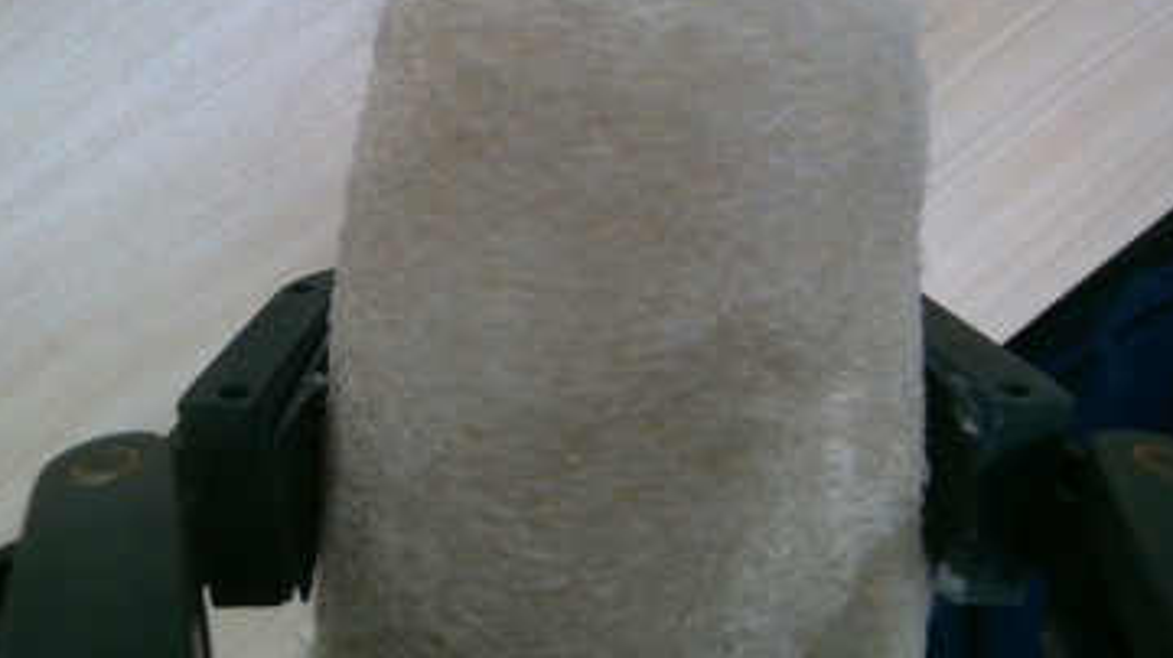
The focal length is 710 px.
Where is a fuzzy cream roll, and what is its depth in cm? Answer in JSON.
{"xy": [630, 301], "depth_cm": 6.1}
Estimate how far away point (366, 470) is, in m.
0.069
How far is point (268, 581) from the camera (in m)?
0.071
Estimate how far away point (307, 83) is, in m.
0.164
